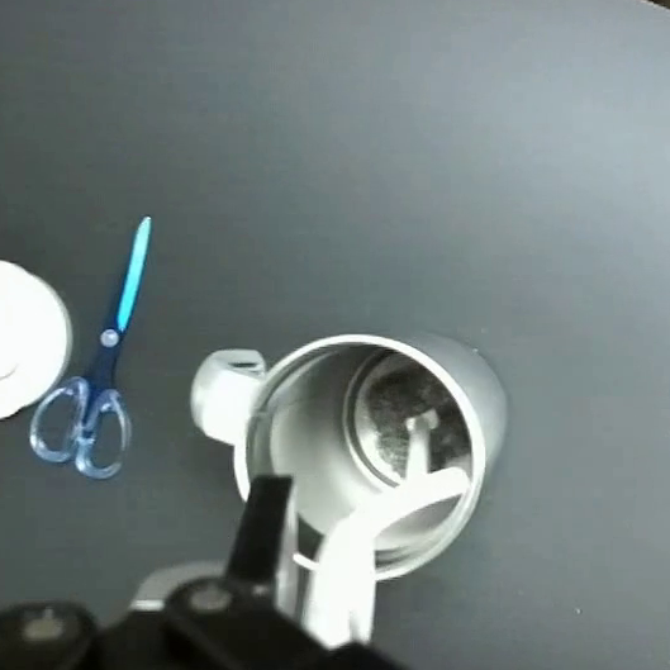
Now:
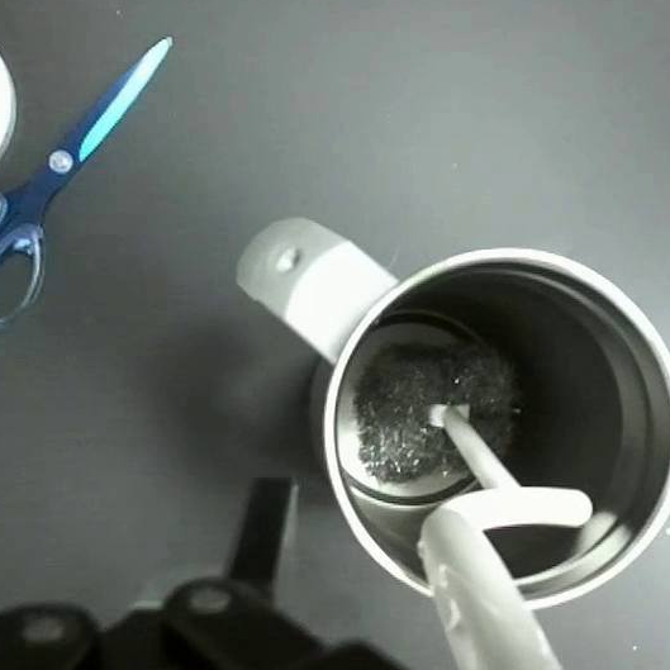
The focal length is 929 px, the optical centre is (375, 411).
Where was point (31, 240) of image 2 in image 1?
[111, 401]
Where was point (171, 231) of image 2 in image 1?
[202, 354]
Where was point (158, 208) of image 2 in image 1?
[187, 341]
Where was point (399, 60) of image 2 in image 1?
[313, 155]
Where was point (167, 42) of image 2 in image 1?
[148, 222]
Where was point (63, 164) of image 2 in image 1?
[111, 338]
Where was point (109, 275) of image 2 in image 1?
[173, 404]
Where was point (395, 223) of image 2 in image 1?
[359, 279]
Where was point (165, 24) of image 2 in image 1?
[140, 208]
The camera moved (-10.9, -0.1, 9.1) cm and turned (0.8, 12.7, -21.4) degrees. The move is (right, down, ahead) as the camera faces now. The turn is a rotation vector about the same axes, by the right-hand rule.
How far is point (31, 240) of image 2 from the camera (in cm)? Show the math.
In image 1: (111, 401)
Lens distortion: small
Corrected for the turn = (111, 401) rotated by (-0.8, -12.7, 21.4) degrees = (-103, 268)
Shift in x = -103 - 31 = -134 px
Pixels from centre = -103 - 375 = -478 px
Depth = (focal length * move right - pixels from centre * move ahead) / shift = (929 * (-10.9) - (-478) * 9.1) / (-134) = (-10126.1 - (-4349.8)) / (-134) = -5776.3 / (-134) = 43.1 cm
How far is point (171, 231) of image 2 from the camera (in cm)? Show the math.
In image 1: (202, 354)
Lens distortion: small
Corrected for the turn = (202, 354) rotated by (-0.8, -12.7, 21.4) degrees = (15, 261)
Shift in x = 15 - 171 = -156 px
Pixels from centre = 15 - 375 = -360 px
Depth = (focal length * move right - pixels from centre * move ahead) / shift = (929 * (-10.9) - (-360) * 9.1) / (-156) = (-10126.1 - (-3276)) / (-156) = -6850.1 / (-156) = 43.9 cm
